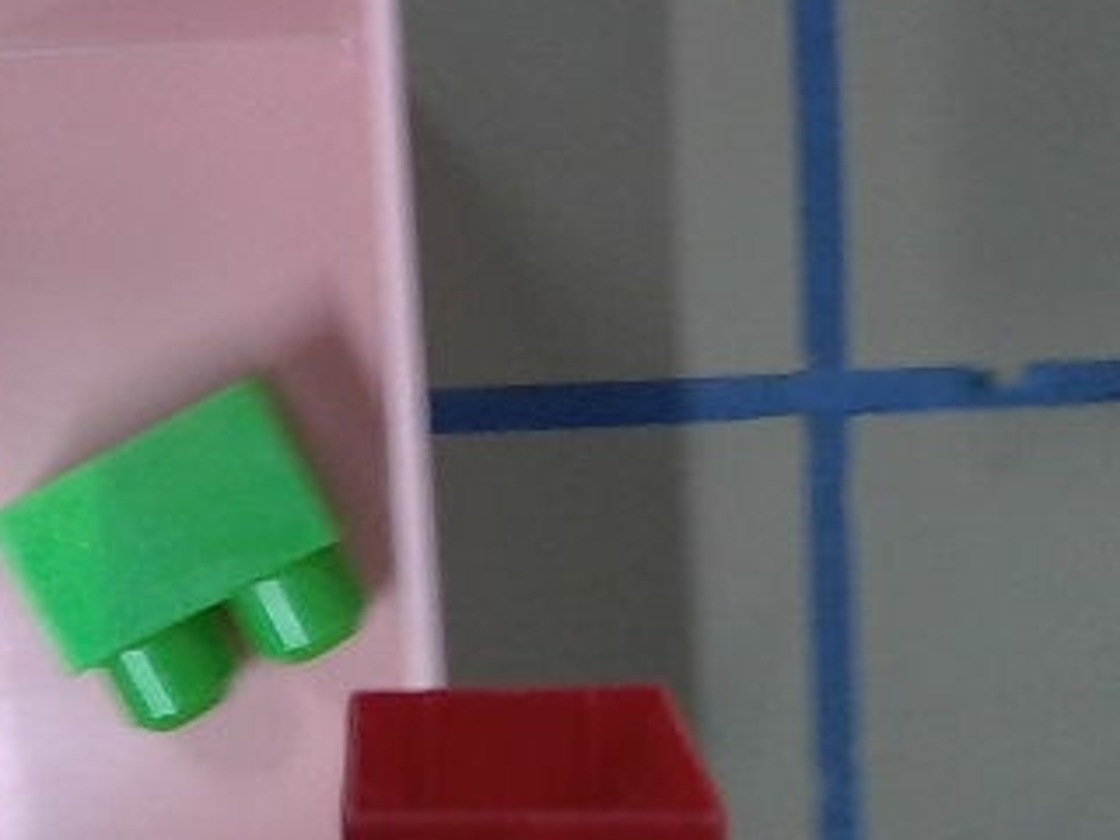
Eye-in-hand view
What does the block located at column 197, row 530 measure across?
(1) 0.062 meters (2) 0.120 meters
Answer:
(1) 0.062 meters
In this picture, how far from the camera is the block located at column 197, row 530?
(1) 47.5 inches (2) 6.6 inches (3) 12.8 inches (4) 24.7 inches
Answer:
(3) 12.8 inches
